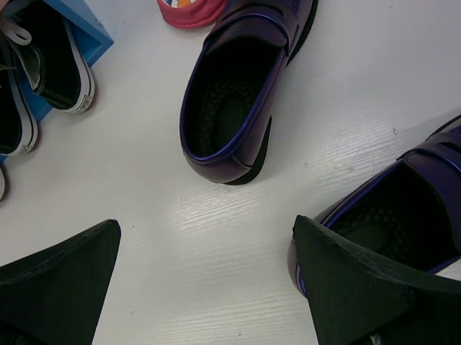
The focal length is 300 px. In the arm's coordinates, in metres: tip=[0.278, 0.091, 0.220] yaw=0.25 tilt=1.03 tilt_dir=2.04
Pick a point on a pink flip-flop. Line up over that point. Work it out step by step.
Pink flip-flop: pixel (185, 13)
Spot straight below the gripper: (273, 223)
Offset right in the picture ≈ -0.084 m
Offset up in the picture ≈ 0.240 m
Picture right, in the arm's axes = (cos(yaw), sin(yaw)) = (cos(0.25), sin(0.25)) = (0.969, 0.247)
Picture up, in the arm's axes = (-sin(yaw), cos(yaw)) = (-0.247, 0.969)
Move = offset right × picture right + offset up × picture up = -0.084 × (0.969, 0.247) + 0.240 × (-0.247, 0.969) = (-0.141, 0.212) m
Goal = tip + move = (0.278, 0.091) + (-0.141, 0.212) = (0.137, 0.303) m
Distance to move = √((-0.141)² + 0.212²) = 0.255 m
Lined up before moving (within 0.02 m)? 0.255 ≥ 0.02, so no
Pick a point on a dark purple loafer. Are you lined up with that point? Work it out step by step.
Dark purple loafer: pixel (258, 34)
Spot straight below the gripper: (273, 223)
Offset right in the picture ≈ 0.012 m, ignoring height (the point only appears left of the landing spot because of the viewpoint)
Offset up in the picture ≈ 0.153 m
Picture right, in the arm's axes = (cos(yaw), sin(yaw)) = (cos(0.25), sin(0.25)) = (0.969, 0.247)
Picture up, in the arm's axes = (-sin(yaw), cos(yaw)) = (-0.247, 0.969)
Move = offset right × picture right + offset up × picture up = 0.012 × (0.969, 0.247) + 0.153 × (-0.247, 0.969) = (-0.026, 0.151) m
Goal = tip + move = (0.278, 0.091) + (-0.026, 0.151) = (0.252, 0.242) m
Distance to move = √((-0.026)² + 0.151²) = 0.153 m
Lined up (within 0.02 m)? 0.153 ≥ 0.02, so no
